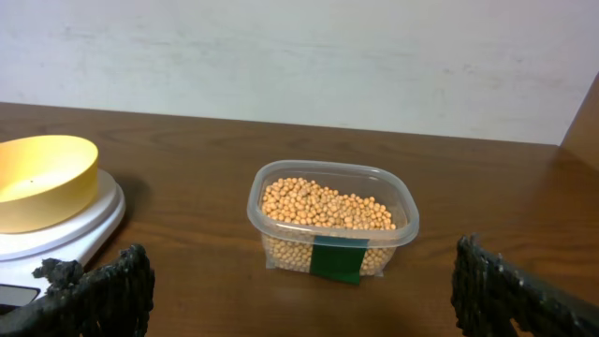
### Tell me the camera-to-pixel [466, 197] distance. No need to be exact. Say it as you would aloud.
Forty-two centimetres

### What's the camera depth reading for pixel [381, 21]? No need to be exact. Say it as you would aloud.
Fifty-one centimetres

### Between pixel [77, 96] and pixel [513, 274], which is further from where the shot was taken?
Pixel [77, 96]

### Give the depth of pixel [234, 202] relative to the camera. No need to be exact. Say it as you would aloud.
Thirty-nine centimetres

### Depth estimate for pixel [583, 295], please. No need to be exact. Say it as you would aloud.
Twenty-nine centimetres

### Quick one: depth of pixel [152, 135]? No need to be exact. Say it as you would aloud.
Fifty-four centimetres

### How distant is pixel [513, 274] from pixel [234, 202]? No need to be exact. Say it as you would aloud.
Thirty-five centimetres

